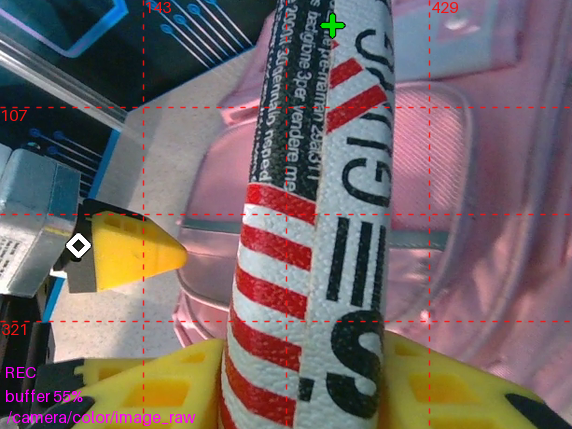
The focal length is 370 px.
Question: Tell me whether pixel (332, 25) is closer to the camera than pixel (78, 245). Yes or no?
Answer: yes

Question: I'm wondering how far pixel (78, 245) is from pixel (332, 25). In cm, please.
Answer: roughly 20.2 cm

